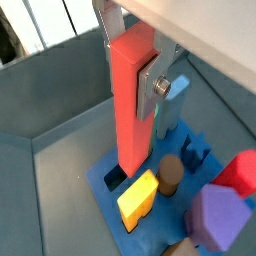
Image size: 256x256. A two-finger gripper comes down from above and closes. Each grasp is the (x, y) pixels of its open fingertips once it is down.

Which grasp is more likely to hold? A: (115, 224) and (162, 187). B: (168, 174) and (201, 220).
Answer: A

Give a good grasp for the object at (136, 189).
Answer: [[128, 184], [147, 218]]

